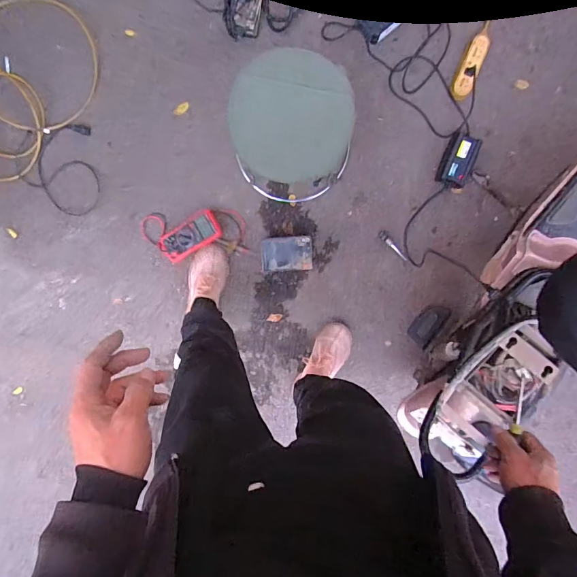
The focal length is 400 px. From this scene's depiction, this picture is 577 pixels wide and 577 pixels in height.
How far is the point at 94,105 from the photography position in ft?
3.846

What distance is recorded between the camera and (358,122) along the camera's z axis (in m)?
1.175

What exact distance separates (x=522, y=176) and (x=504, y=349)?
60.9cm

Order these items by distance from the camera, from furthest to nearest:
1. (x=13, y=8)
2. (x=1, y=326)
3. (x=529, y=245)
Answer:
1. (x=1, y=326)
2. (x=13, y=8)
3. (x=529, y=245)

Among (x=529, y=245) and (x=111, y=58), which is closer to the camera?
(x=529, y=245)

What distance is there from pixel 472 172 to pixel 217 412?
100.3 centimetres

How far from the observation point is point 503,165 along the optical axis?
45.64 inches

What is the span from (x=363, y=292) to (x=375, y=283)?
1.92 inches

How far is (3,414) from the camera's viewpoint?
4.500 ft

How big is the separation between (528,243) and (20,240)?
4.805 ft

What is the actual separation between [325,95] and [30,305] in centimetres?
112.8

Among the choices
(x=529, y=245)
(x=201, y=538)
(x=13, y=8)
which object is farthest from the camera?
(x=13, y=8)

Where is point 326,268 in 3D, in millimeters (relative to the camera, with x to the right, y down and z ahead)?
(122, -64, 1262)

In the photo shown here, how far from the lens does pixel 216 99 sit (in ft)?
3.846

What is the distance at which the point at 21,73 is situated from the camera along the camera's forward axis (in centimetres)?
115.8

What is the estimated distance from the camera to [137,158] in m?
1.211

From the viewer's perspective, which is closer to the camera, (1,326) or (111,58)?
(111,58)

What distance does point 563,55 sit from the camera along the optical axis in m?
1.114

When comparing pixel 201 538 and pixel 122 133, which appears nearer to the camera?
pixel 201 538

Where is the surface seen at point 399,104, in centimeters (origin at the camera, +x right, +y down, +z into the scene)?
(32.1, -53.4, 115.5)

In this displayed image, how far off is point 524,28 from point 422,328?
841 mm

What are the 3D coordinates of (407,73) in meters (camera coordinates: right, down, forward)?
(0.338, -0.611, 1.132)

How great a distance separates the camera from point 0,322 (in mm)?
1309
